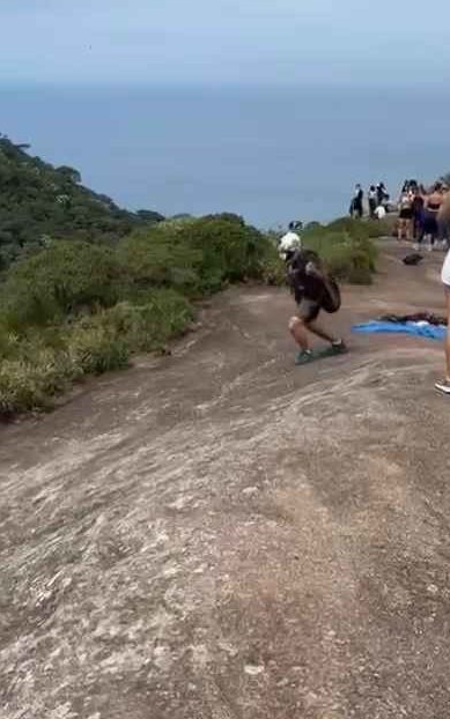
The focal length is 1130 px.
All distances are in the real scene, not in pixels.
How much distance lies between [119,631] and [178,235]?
42.6 feet

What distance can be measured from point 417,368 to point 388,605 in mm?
3706

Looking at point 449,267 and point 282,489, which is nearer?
point 282,489

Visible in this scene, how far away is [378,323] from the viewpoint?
12.5 metres

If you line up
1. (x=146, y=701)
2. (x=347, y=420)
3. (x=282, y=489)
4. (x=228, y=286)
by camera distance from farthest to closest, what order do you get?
1. (x=228, y=286)
2. (x=347, y=420)
3. (x=282, y=489)
4. (x=146, y=701)

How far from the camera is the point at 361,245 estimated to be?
19.6 m

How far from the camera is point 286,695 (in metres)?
4.11

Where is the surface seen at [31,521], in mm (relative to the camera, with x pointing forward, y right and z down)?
(7173, -1227, 1032)

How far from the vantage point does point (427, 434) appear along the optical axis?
20.7ft

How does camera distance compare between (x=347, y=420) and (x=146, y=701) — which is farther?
(x=347, y=420)

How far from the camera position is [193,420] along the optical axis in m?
9.04

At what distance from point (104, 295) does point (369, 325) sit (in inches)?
146

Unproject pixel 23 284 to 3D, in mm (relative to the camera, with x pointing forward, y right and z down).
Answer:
(13826, -2450, -908)

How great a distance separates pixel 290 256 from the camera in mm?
10650

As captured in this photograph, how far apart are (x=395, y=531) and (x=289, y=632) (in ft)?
3.24

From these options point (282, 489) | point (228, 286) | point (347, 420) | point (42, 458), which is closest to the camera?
point (282, 489)

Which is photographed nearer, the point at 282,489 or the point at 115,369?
the point at 282,489

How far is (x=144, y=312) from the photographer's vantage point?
43.9 ft

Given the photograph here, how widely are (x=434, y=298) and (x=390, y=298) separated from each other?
918 mm

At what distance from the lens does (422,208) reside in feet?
81.6

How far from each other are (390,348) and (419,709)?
6.51 meters

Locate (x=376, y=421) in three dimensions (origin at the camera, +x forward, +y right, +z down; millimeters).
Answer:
(6508, 870, 355)

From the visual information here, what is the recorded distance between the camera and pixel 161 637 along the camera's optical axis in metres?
4.44
